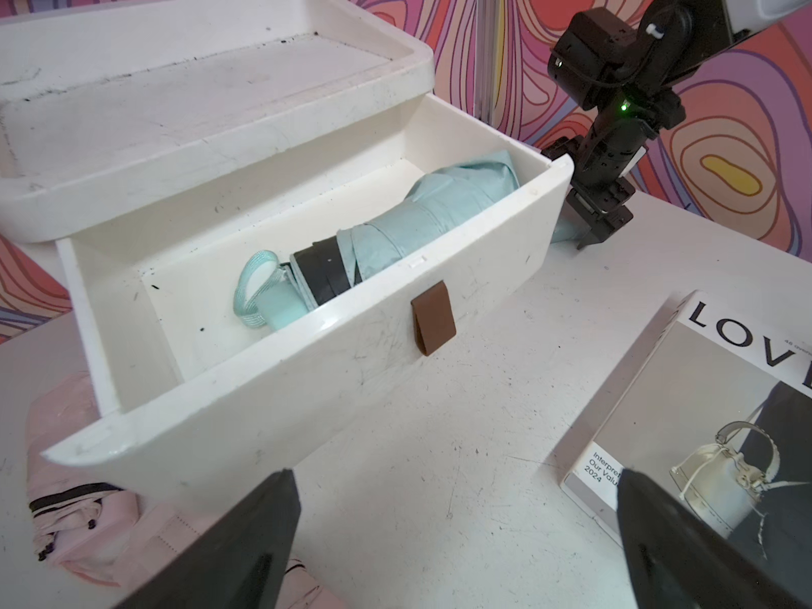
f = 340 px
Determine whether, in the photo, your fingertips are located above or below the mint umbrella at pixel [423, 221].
Below.
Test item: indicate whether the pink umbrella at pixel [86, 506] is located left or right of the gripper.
Left.
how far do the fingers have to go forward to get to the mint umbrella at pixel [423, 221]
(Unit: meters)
0.132 meters.
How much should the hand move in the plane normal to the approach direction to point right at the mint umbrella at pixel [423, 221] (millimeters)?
18 millimeters left, 37 millimeters up.
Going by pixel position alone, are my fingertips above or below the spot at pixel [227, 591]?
Above.
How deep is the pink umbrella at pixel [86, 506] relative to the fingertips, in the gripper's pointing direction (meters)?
0.105 meters.
